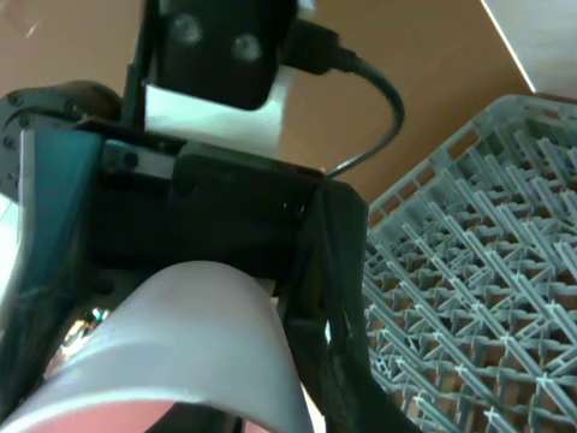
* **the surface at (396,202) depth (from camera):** 70.4cm.
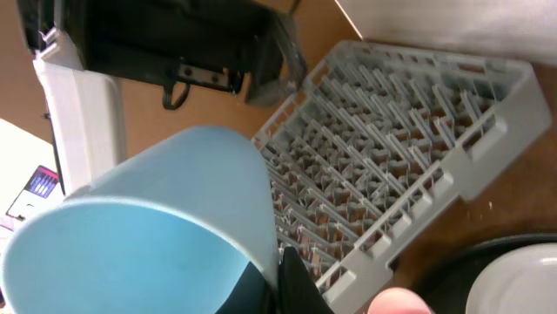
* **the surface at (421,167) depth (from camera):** 46.9cm.
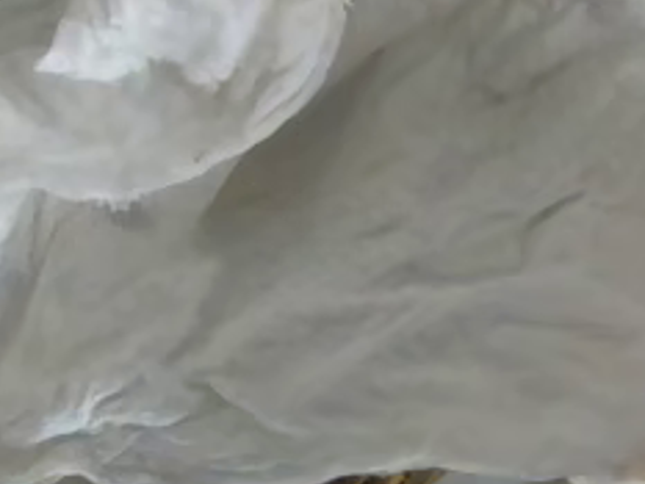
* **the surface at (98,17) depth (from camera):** 9.2cm.
